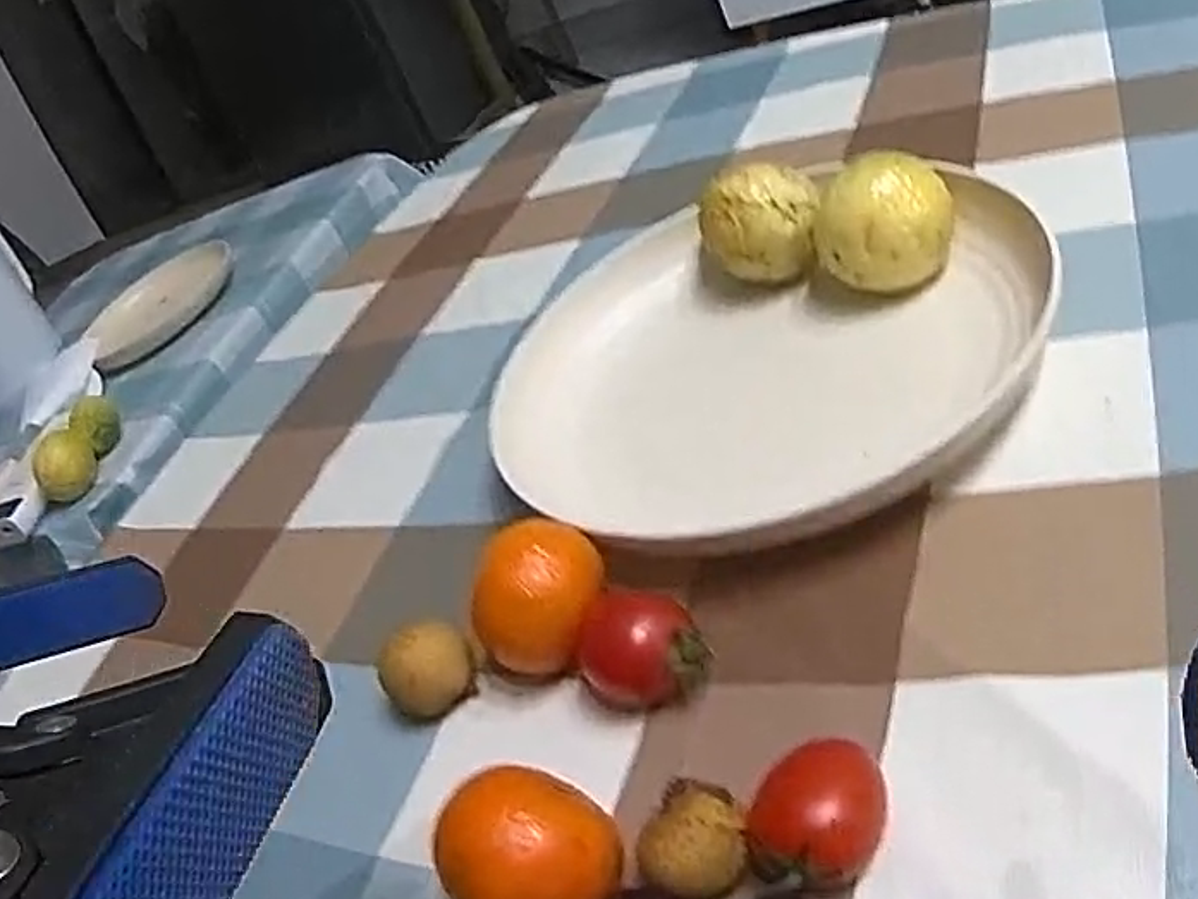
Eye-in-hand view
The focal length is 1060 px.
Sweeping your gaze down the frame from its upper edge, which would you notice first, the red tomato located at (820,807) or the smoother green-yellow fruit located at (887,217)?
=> The smoother green-yellow fruit.
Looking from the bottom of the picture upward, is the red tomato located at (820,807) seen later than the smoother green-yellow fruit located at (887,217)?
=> No.
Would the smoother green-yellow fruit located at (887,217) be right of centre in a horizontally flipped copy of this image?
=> No.
